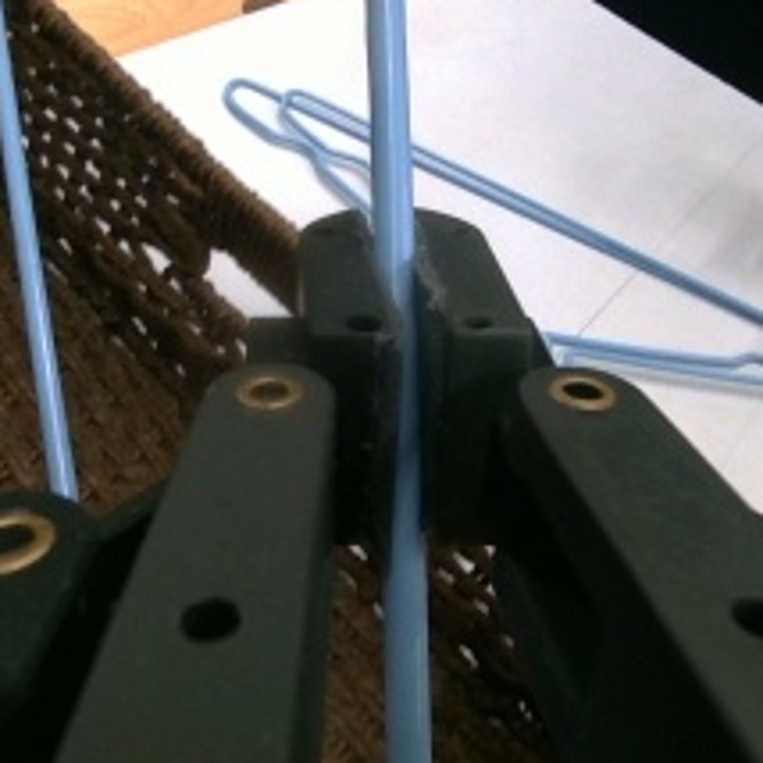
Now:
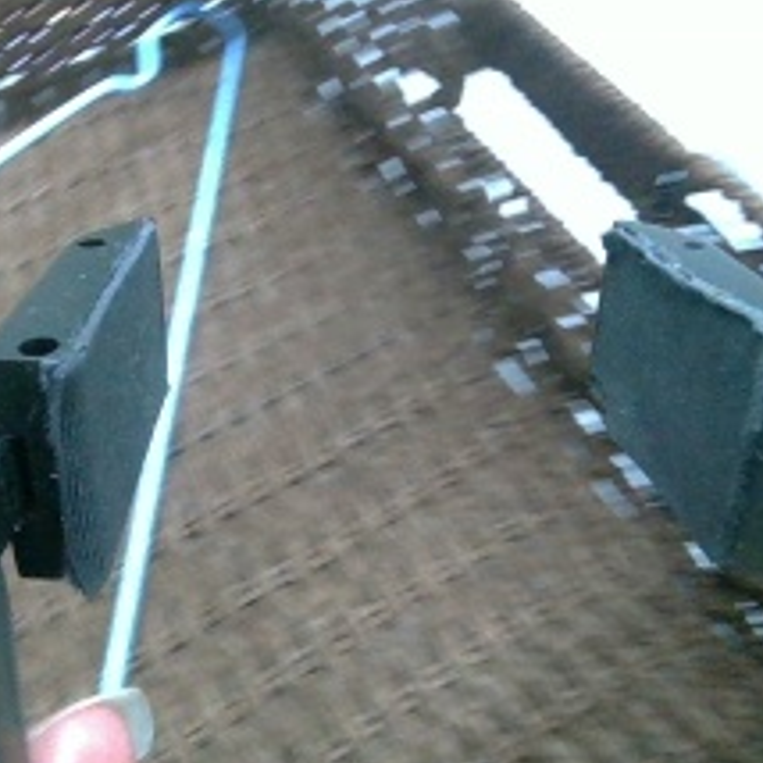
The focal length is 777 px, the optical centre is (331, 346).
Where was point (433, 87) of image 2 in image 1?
[167, 261]
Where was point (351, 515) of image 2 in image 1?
hidden
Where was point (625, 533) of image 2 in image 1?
hidden
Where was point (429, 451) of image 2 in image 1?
hidden
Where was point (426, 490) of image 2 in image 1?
hidden
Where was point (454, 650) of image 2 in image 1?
out of view
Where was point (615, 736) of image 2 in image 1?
out of view
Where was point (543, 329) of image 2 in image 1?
hidden
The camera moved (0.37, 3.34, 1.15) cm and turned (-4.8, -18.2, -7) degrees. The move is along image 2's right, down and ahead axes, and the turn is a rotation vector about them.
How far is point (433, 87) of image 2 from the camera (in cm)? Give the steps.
Same point in image 1: (167, 261)
Lens distortion: small
Corrected for the turn = (167, 261) rotated by (4.8, 18.2, 7) degrees = (431, 191)
Parallax in y = 191 - 87 = 104 px
Pixels from centre = 191 - 346 = -155 px
Depth = (focal length · move down - pixels from centre · move ahead) / parallax = (777 · 3.34 - (-155) · 1.15) / 104 = (2595.18 - (-178.25)) / 104 = 2773.43 / 104 = 26.7 cm
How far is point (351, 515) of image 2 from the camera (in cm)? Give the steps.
Same point in image 1: hidden, so can't triangulate
Estimated depth ≈ 24.6 cm
